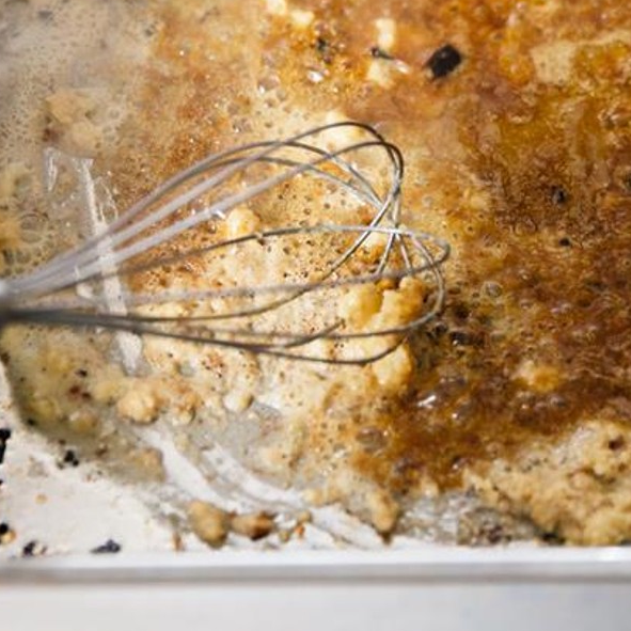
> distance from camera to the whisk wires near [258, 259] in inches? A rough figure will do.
27
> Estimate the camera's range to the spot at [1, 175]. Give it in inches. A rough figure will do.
28
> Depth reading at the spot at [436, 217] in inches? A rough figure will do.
27
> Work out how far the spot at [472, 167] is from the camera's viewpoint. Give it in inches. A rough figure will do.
28
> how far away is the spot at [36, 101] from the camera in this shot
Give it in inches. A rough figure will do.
28
